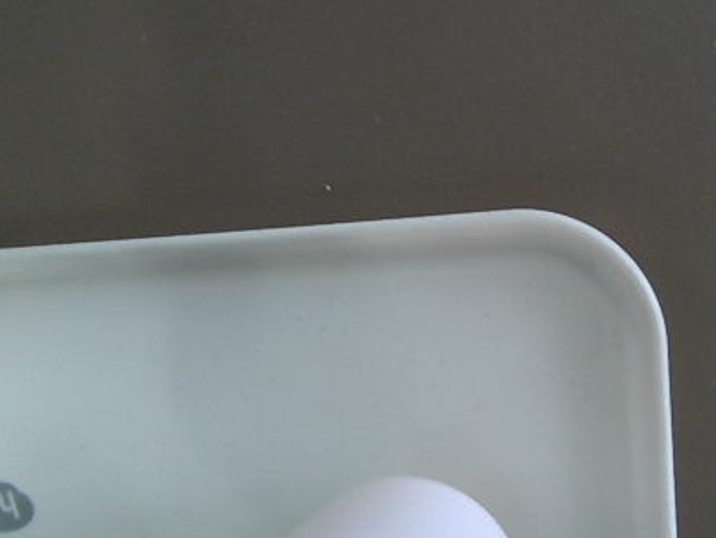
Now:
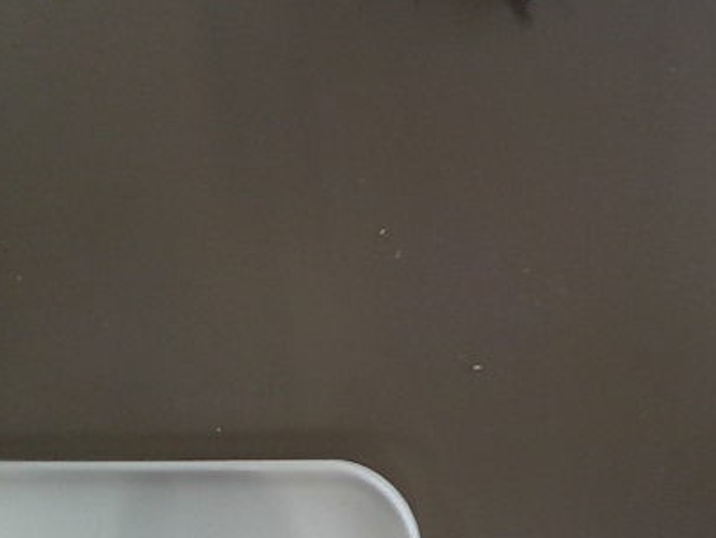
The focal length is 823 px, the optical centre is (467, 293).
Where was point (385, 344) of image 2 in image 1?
[594, 30]
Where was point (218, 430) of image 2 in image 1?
[327, 186]
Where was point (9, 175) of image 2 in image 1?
out of view
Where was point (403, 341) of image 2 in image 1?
[623, 22]
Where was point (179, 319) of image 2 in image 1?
[259, 19]
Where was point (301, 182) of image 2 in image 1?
out of view
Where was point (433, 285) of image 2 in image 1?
out of view
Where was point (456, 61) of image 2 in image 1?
out of view
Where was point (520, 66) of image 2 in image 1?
out of view
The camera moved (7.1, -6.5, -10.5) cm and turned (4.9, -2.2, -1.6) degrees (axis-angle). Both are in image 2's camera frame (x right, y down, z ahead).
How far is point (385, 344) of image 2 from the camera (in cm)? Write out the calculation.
Same point in image 1: (594, 30)
Lens distortion: small
With the camera's turn undone = (594, 30) rotated by (-4.9, 2.2, 1.6) degrees = (629, 108)
Parallax in x = 629 - 385 = 244 px
Pixels from centre = 629 - 467 = 162 px
Depth = (focal length * move right - pixels from centre * move ahead) / parallax = (823 * 7.1 - 162 * (-10.5)) / 244 = (5843.3 - (-1701)) / 244 = 7544.3 / 244 = 30.9 cm
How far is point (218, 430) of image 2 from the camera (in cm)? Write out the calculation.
Same point in image 1: (327, 186)
Lens distortion: small
With the camera's turn undone = (327, 186) rotated by (-4.9, 2.2, 1.6) degrees = (362, 254)
Parallax in y = 254 - 430 = -176 px
Pixels from centre = 254 - 293 = -39 px
Depth = (focal length * move down - pixels from centre * move ahead) / parallax = (823 * (-6.5) - (-39) * (-10.5)) / (-176) = (-5349.5 - 409.5) / (-176) = -5759 / (-176) = 32.7 cm
